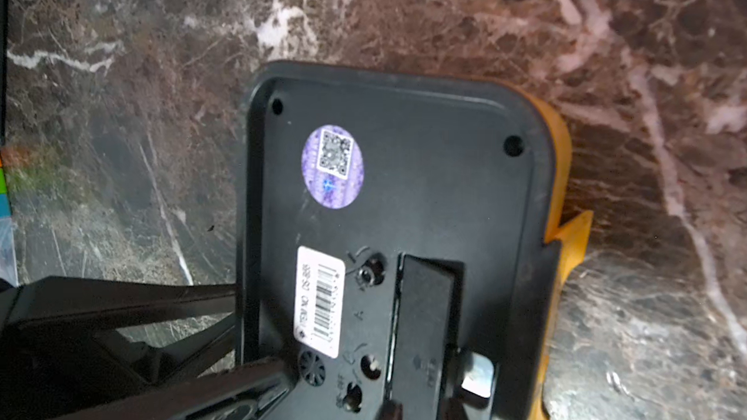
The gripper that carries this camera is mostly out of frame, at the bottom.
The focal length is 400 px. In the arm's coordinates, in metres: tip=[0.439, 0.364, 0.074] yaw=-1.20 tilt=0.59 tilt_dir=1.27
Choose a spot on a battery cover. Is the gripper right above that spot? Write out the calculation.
Battery cover: at (426, 318)
Spot straight below the gripper: (441, 387)
Gap right in the picture ≈ -0.005 m
Gap up in the picture ≈ 0.017 m
Picture right, in the arm's axes = (cos(yaw), sin(yaw)) = (cos(-1.20), sin(-1.20)) = (0.362, -0.932)
Picture up, in the arm's axes = (-sin(yaw), cos(yaw)) = (0.932, 0.362)
Move = gap right * picture right + gap up * picture up = -0.005 * (0.362, -0.932) + 0.017 * (0.932, 0.362) = (0.014, 0.011) m
New position = tip + move = (0.439, 0.364) + (0.014, 0.011) = (0.453, 0.375) m
Distance to move = sqrt(0.014^2 + 0.011^2) = 0.018 m
Lined up (within 0.02 m)? 0.018 < 0.02, so yes
